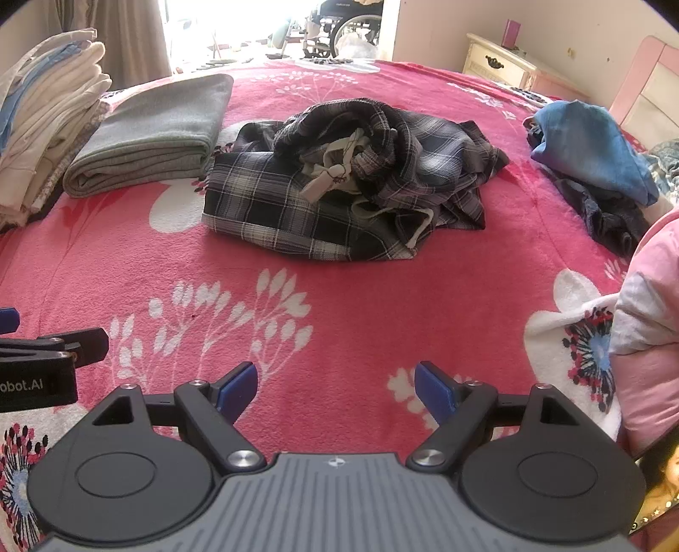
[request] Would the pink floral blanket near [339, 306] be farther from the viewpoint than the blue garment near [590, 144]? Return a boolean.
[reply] False
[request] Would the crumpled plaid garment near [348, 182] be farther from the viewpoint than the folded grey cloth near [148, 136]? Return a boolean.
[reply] False
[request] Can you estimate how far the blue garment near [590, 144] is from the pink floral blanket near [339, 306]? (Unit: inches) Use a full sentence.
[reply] The 3D distance between the pink floral blanket near [339, 306] and the blue garment near [590, 144] comes to 19.2 inches.
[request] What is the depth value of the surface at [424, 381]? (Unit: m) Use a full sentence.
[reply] The surface at [424, 381] appears at a camera distance of 0.128 metres.
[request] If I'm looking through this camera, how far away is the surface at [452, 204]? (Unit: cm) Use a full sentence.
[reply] In camera coordinates, the surface at [452, 204] has a depth of 30.1 centimetres.
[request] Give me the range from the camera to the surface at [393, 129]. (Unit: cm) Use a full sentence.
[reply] The surface at [393, 129] lies at roughly 21.3 centimetres from the camera.
